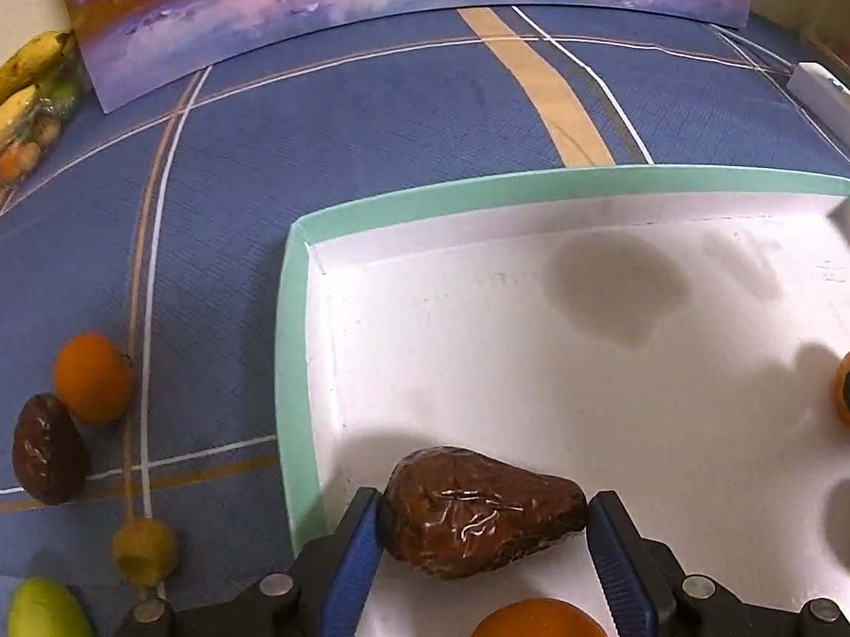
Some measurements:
In this frame rotated by 180 degrees, is the small tan round fruit near (143, 546) to the right or left of the dark brown wrinkled avocado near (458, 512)?

right

To put a marker next to the dark brown wrinkled avocado on the side farthest from the small tan round fruit near (143, 546), should it go on the right or left of the dark brown wrinkled avocado in the photo?

right

